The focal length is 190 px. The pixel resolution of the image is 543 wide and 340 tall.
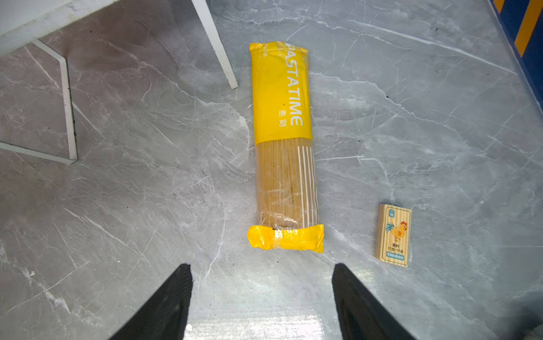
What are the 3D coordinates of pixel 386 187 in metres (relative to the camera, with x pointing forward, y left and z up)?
(0.242, -0.155, -0.027)

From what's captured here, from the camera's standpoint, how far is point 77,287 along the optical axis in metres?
0.264

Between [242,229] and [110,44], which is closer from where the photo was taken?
[242,229]

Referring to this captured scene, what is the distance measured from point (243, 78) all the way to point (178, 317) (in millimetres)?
293

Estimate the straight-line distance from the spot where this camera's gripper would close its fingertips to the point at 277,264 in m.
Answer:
0.161

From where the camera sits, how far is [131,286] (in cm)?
25.5

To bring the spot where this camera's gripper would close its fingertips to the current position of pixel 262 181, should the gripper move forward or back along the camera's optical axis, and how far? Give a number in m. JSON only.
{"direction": "forward", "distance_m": 0.144}

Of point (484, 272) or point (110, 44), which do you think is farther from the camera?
point (110, 44)

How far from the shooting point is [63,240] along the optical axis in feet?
0.925

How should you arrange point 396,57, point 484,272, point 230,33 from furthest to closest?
point 230,33 → point 396,57 → point 484,272

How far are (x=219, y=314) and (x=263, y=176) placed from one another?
168mm

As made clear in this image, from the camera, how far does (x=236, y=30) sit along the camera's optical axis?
32.7 cm

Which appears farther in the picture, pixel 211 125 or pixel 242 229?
pixel 211 125

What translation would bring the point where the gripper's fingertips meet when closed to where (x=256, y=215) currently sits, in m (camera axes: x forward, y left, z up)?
(0.161, 0.011, -0.013)

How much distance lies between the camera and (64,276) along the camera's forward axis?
0.270 m

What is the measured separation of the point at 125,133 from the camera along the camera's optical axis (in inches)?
12.15

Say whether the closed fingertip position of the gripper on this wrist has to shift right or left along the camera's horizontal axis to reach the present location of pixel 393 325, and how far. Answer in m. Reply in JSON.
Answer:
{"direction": "right", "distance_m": 0.042}

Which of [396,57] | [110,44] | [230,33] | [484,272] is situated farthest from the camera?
[110,44]

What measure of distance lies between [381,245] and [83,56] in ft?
1.857

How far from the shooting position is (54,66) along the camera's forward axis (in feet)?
1.183

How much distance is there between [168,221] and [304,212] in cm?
18.9

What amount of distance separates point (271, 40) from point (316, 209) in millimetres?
262

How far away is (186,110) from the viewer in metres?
0.304

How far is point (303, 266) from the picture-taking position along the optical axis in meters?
0.236

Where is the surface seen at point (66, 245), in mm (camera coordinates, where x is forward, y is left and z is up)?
(280, 292, -112)

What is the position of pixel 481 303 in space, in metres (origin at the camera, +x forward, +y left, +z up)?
(0.206, -0.234, -0.140)

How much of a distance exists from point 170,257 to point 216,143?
0.525ft
